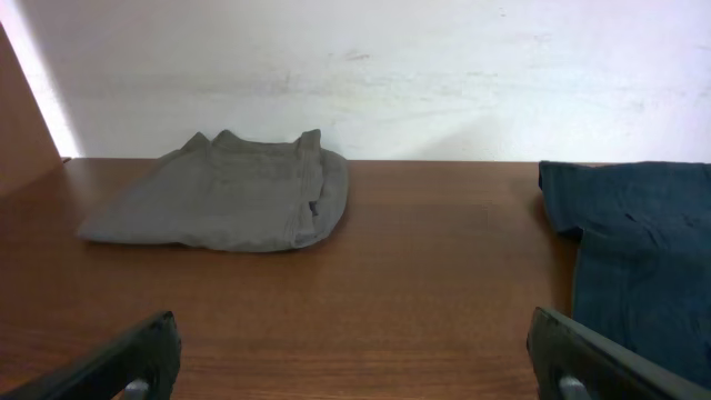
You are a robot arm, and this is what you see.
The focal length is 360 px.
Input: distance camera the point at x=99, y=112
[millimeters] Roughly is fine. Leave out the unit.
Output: 611
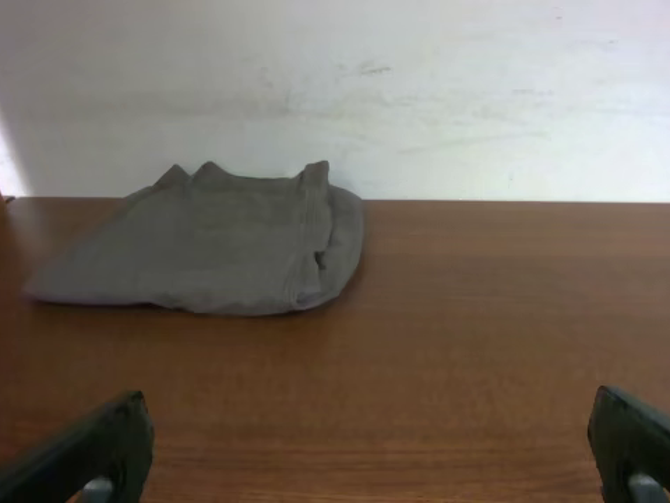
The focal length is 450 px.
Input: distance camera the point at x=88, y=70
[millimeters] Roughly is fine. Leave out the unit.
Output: 594
